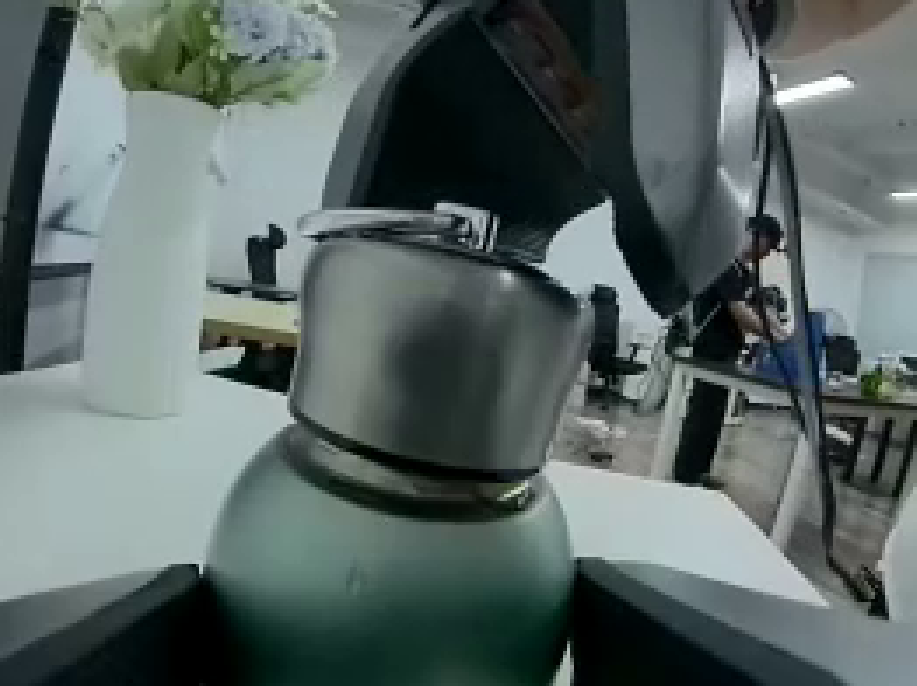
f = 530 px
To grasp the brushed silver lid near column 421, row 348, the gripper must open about 0.05 m.
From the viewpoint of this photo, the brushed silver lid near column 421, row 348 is 0.09 m away.
